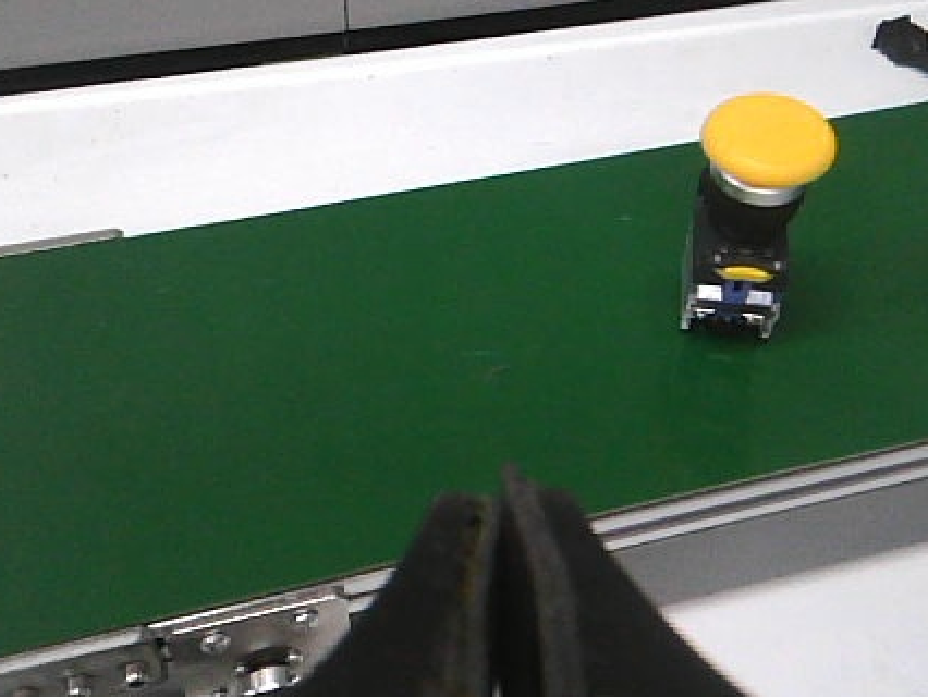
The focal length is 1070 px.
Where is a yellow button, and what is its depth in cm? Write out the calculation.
Position in the image: (765, 138)
Opposite edges: (702, 140), (835, 140)
Span in the image = 835 - 702 = 133 px
Physical span ≈ 3.7 cm
Distance from the camera = focal length × physical span / span in the image = 1070 × 3.7 / 133 = 29.8 cm
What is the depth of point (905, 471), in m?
0.336
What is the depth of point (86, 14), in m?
0.520
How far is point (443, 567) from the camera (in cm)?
9.8
